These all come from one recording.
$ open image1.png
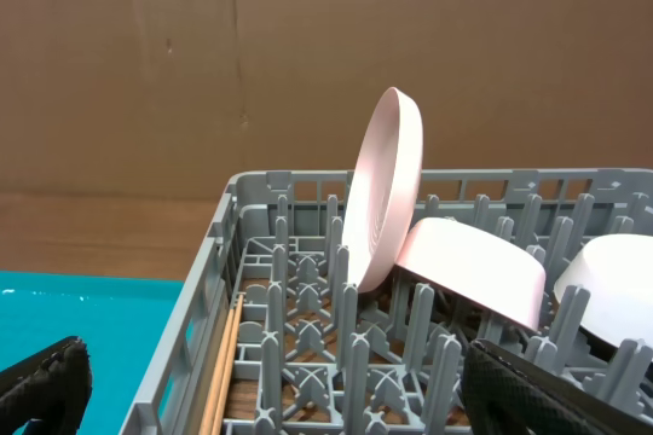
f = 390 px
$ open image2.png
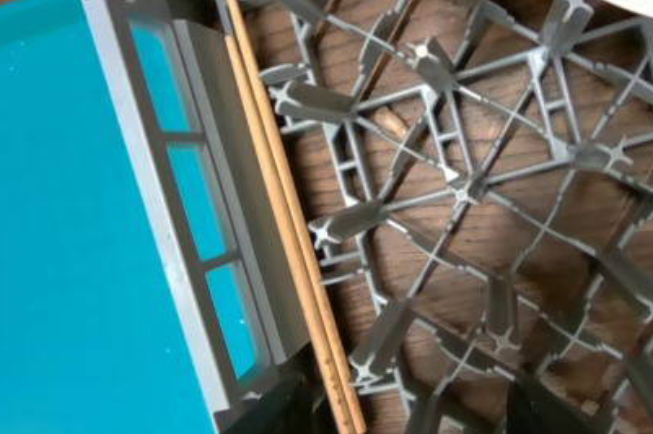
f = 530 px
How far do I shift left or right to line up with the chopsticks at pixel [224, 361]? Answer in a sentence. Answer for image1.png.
Centering the tool tip on the chopsticks at pixel [224, 361] calls for a sideways translation of 40 millimetres to the left.

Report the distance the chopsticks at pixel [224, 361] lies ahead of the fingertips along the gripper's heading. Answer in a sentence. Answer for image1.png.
Along the tool axis, the chopsticks at pixel [224, 361] sits beyond the tool tip by 154 millimetres.

